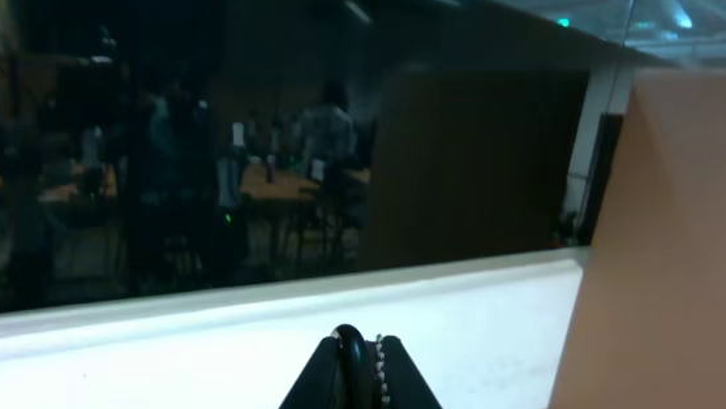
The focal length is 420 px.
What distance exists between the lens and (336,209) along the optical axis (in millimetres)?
616

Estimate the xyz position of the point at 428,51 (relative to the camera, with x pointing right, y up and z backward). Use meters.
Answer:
(0.097, 0.228, -0.633)

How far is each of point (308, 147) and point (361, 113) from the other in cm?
9.3

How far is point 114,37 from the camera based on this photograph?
43.1 cm

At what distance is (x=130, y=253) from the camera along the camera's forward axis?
486mm

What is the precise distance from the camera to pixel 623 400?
836mm

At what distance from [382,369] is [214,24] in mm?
492

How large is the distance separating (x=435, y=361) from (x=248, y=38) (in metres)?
0.592

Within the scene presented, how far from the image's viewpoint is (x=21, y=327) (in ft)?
1.382

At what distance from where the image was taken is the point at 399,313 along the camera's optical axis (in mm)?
668

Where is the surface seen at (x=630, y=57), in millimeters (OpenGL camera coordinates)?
(561, 308, -887)

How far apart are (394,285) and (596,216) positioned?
52.1 cm

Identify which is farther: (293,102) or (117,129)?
(293,102)

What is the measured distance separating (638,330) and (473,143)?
49.7 cm

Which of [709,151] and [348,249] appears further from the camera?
[709,151]

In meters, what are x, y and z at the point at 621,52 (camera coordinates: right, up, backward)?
(0.536, 0.315, -0.878)

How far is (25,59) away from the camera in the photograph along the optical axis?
40.0cm

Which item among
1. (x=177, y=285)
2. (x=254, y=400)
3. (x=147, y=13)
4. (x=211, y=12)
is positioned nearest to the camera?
(x=147, y=13)

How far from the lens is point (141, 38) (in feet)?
1.455

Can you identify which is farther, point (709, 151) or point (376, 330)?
point (709, 151)

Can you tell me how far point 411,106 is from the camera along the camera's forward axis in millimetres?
640

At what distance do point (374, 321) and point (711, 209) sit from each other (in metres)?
0.596

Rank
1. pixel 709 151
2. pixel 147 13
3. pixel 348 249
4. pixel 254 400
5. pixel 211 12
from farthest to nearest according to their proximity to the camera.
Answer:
pixel 709 151 > pixel 348 249 > pixel 254 400 > pixel 211 12 > pixel 147 13
